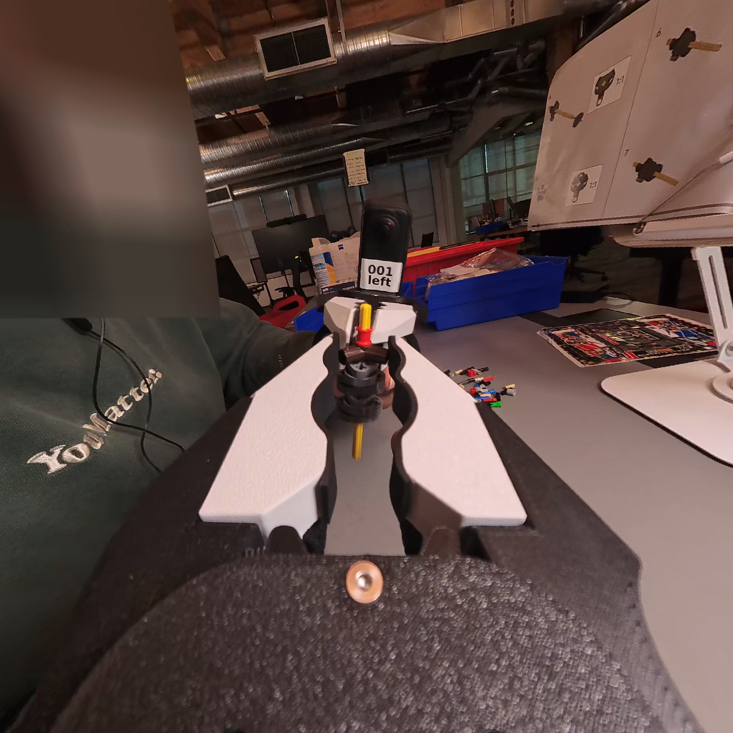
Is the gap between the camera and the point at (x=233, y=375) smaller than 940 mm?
Yep

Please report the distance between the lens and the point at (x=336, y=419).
Roughly 404 mm from the viewpoint.

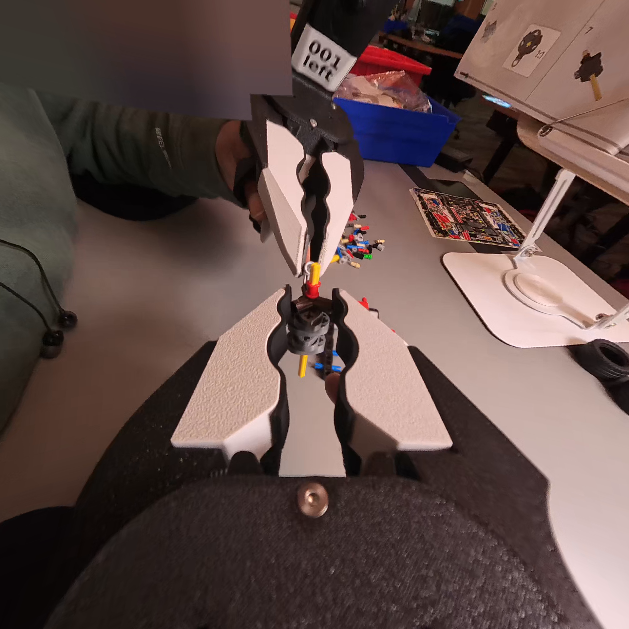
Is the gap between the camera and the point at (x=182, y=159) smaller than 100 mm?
Nope

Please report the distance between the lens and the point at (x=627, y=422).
Roughly 256 mm from the viewpoint.

